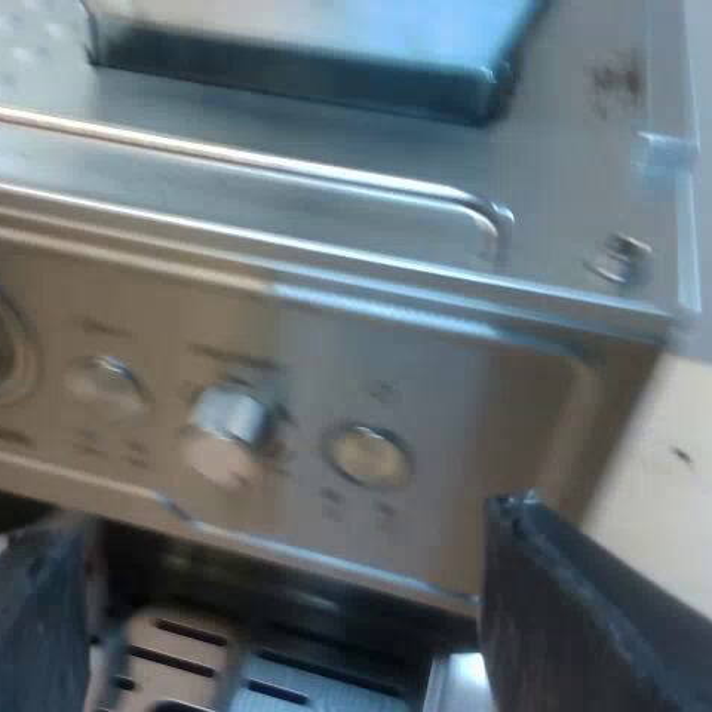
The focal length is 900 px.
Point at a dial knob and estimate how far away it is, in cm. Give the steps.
Location: (232, 422)
Endpoints: (188, 425), (264, 445)
Size in pixels = √((264 - 188)² + (445 - 425)²) = 79 px
Real size ≈ 1.9 cm
Depth = focal length × real size / size in pixels = 900 × 1.9 / 79 = 21.6 cm
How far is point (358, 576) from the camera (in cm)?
23.6
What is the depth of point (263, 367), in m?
0.20
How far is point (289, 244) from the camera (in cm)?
17.9
